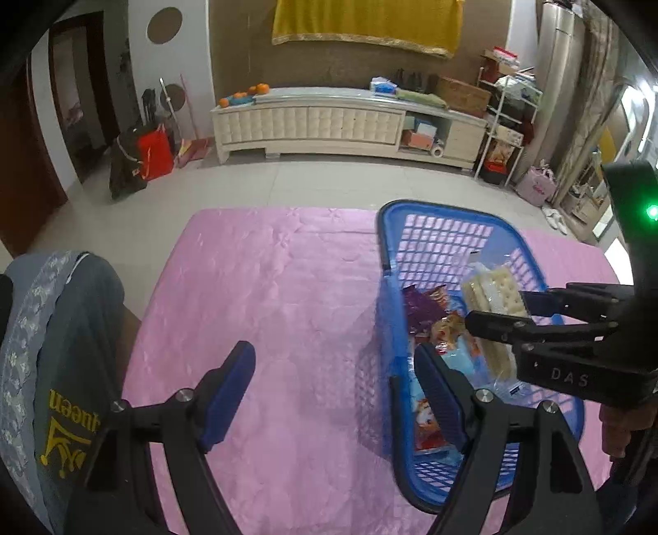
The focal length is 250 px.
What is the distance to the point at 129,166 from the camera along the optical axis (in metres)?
1.07

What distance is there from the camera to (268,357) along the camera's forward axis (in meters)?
0.27

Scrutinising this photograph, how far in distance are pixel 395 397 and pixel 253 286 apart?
0.25 meters

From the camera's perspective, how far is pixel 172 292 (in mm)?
311

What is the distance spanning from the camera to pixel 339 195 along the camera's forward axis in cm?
120.3

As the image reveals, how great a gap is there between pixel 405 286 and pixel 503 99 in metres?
1.64

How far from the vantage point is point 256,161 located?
1402 mm

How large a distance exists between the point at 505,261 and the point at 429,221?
10.8 centimetres

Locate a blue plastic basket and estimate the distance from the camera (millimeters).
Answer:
(444, 222), 255 millimeters

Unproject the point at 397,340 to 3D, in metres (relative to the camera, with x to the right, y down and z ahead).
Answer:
(0.041, 0.041, 0.154)

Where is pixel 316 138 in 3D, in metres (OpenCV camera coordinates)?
(-0.094, -0.813, 1.333)

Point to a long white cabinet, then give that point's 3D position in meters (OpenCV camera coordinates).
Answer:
(329, 124), at (-0.018, -0.871, 1.265)

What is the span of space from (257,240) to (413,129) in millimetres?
1415

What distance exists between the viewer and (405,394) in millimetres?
131

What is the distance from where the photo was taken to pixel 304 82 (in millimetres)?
1312

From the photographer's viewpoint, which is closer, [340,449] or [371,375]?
[340,449]

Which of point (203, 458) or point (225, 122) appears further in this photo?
point (225, 122)

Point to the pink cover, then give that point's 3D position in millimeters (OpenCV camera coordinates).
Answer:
[267,309], at (-82, 41, 306)

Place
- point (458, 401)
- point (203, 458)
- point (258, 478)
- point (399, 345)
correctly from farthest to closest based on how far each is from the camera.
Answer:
point (258, 478)
point (399, 345)
point (458, 401)
point (203, 458)

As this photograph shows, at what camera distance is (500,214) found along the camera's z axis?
1.25 m
